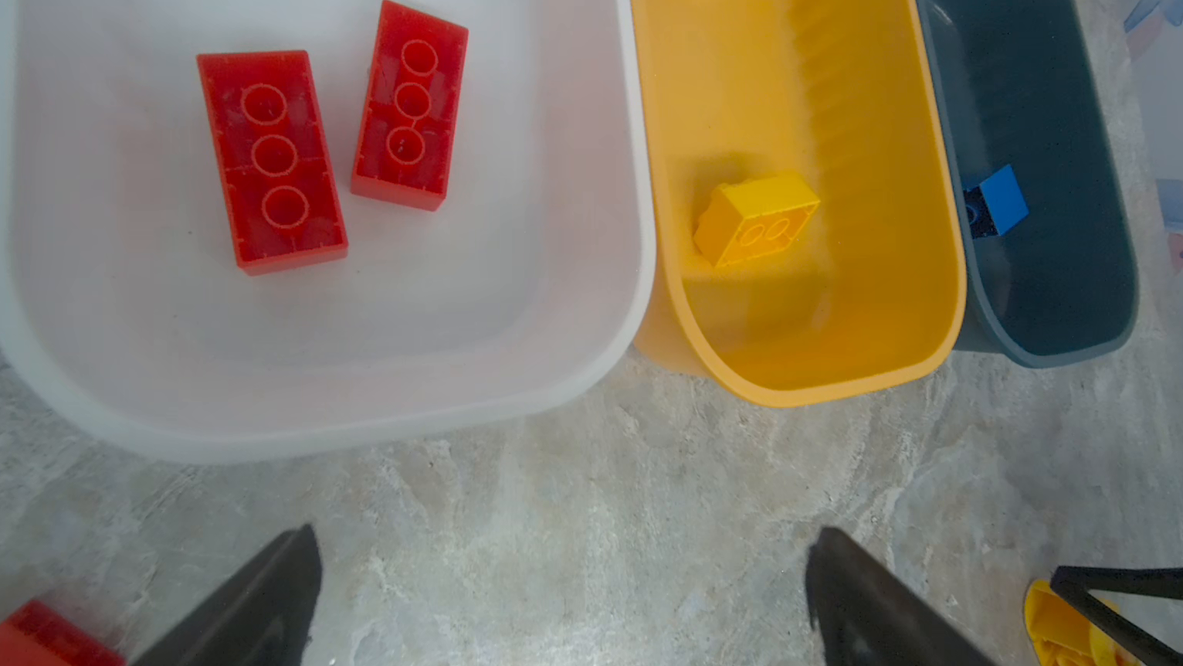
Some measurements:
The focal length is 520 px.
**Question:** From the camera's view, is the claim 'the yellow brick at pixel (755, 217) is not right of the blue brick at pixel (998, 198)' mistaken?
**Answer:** no

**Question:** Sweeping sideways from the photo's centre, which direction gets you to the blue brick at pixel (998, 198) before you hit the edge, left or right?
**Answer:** right

